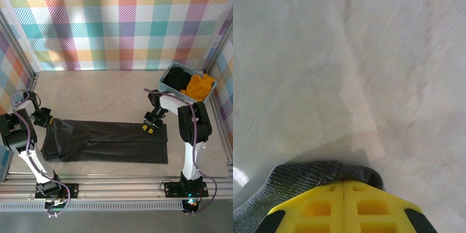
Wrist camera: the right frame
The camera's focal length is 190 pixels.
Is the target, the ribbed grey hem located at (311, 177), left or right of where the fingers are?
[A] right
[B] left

[B] left

